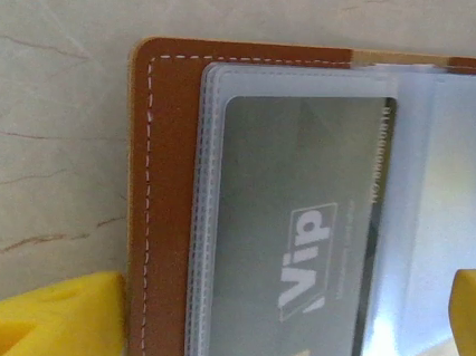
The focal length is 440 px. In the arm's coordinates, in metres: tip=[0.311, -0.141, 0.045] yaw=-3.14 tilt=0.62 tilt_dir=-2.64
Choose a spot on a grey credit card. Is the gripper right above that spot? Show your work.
Grey credit card: at (292, 228)
Spot straight below the gripper: (254, 265)
Gap right in the image ≈ 0.011 m
Gap up in the image ≈ 0.007 m
Image right, in the arm's axes = (cos(yaw), sin(yaw)) = (cos(-3.14), sin(-3.14)) = (-1.000, -0.002)
Image up, in the arm's axes = (-sin(yaw), cos(yaw)) = (0.002, -1.000)
Move = gap right × image right + gap up × image up = 0.011 × (-1.000, -0.002) + 0.007 × (0.002, -1.000) = (-0.011, -0.007) m
Goal = tip + move = (0.311, -0.141) + (-0.011, -0.007) = (0.300, -0.148) m
Distance to move = √((-0.011)² + (-0.007)²) = 0.013 m
Lined up (within 0.02 m)? 0.013 < 0.02, so yes
